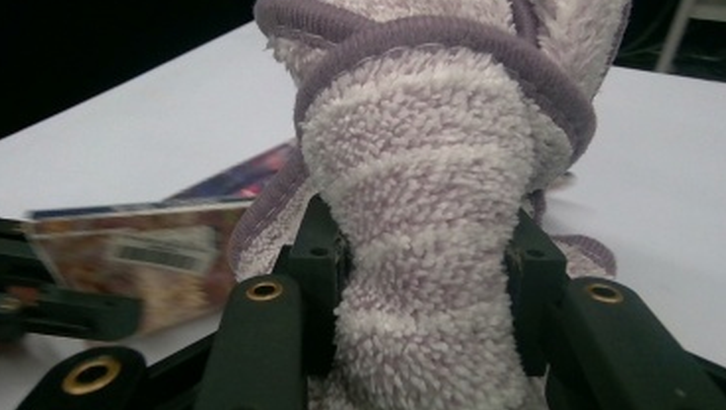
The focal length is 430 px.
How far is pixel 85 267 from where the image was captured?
18.9 cm

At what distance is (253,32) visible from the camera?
58.4 centimetres

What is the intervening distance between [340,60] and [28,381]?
0.251 metres

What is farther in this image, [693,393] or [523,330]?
[523,330]

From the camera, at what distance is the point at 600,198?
10.80 inches

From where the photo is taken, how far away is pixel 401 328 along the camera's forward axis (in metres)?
0.073

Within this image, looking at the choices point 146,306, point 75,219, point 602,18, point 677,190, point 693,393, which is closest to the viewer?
point 693,393

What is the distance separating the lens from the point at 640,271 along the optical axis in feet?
0.756

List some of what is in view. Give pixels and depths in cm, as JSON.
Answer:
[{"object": "fluffy striped towel", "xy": [431, 170], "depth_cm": 7.5}]

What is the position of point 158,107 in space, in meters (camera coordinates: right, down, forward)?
(-0.210, -0.101, 0.446)

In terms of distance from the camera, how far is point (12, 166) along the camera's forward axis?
390 mm

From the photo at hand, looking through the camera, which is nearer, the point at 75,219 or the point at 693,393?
the point at 693,393

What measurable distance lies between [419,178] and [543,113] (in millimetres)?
33

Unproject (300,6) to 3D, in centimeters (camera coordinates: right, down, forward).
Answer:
(-1.3, -4.2, 9.2)

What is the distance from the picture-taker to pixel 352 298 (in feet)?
0.258

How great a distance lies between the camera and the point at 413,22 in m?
0.077

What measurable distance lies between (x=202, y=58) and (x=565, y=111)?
20.97 inches

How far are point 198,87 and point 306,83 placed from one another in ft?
1.423
